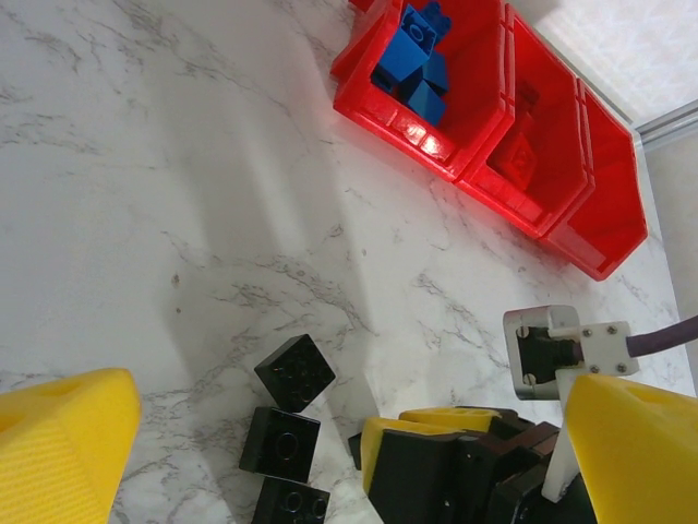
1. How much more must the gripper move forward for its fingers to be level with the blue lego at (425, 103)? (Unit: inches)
11.8 inches
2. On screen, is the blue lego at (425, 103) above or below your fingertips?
above
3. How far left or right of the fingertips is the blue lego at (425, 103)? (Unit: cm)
5.8 centimetres to the right
